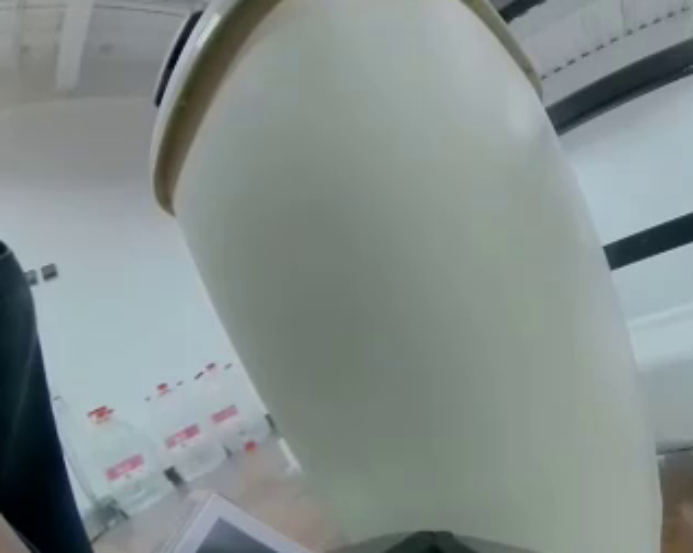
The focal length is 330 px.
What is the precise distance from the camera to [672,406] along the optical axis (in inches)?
9.37

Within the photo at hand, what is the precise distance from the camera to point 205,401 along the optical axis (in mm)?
2151

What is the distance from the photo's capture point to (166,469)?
1.799 meters

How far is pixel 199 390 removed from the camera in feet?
7.121

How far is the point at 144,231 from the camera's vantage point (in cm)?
255.1

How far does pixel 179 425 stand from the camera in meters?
1.986

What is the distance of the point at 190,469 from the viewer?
1859mm

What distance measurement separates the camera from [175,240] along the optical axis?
265.3 cm

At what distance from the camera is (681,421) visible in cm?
22.7
